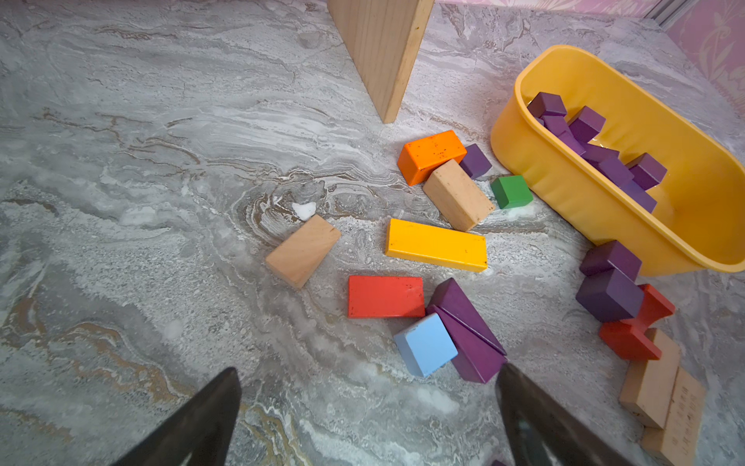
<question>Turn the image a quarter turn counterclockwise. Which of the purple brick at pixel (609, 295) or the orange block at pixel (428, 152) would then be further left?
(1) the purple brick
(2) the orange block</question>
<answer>2</answer>
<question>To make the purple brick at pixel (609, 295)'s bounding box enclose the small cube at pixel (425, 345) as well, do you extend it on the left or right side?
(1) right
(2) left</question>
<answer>2</answer>
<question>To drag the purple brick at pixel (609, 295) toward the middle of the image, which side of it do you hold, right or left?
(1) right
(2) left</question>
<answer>2</answer>
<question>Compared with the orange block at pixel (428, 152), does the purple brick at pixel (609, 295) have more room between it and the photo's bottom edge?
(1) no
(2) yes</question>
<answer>1</answer>
